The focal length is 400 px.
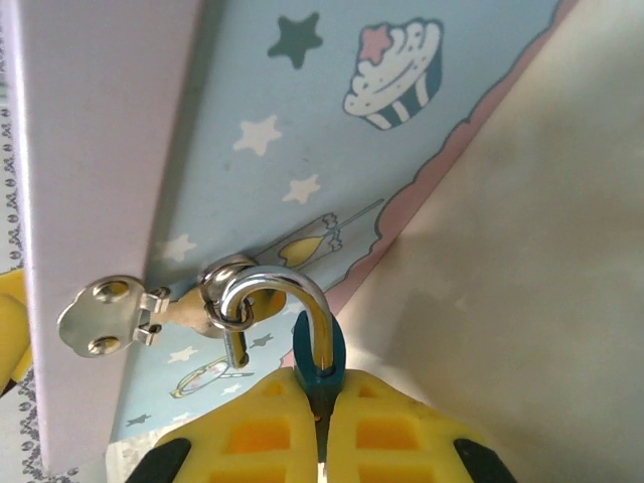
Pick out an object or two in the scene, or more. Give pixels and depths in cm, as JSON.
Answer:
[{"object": "tin", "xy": [332, 131], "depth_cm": 6.7}, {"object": "shackle", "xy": [282, 284], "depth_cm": 7.4}, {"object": "padlock", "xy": [320, 360], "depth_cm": 8.1}, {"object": "silvery hasp", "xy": [106, 314], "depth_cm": 7.4}]

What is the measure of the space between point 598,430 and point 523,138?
5.1 cm

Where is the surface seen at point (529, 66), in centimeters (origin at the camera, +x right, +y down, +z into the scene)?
(3.8, -3.2, 7.1)

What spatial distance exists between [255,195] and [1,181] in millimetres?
760

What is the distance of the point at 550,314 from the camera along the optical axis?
0.227ft

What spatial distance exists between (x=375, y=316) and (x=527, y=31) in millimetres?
71

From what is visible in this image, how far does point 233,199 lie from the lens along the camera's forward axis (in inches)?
2.75

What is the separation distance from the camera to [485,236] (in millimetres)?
79

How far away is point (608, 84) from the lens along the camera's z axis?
61mm

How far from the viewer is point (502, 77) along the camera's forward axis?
0.07m

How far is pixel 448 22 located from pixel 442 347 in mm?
64

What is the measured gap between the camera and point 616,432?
62 mm

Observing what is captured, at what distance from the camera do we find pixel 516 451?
76mm

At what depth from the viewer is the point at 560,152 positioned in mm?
66

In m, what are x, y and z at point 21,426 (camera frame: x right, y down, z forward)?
(-0.461, 0.277, 0.601)

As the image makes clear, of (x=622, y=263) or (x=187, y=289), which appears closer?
(x=622, y=263)
